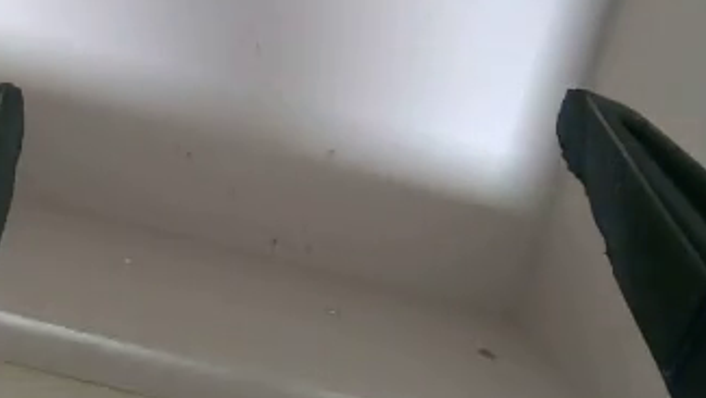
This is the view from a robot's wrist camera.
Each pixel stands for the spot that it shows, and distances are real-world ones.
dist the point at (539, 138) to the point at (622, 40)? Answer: 5.9 cm
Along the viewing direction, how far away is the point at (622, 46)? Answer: 33.9 cm
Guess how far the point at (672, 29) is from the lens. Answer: 30.8 cm
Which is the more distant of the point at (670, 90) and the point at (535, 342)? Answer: the point at (535, 342)
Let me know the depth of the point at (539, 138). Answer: 36.5 cm
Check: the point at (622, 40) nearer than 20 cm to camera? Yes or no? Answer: no
